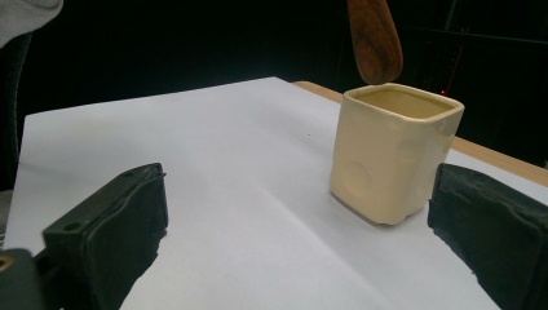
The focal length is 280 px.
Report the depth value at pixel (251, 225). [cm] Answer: That's 26 centimeters.
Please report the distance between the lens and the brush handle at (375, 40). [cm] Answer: Around 19 centimeters.
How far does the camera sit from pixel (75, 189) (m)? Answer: The camera is 0.30 meters from pixel (75, 189).
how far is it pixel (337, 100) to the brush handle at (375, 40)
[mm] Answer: Approximately 423 millimeters.
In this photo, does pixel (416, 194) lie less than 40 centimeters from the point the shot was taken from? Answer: yes
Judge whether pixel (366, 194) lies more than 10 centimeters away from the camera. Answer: yes
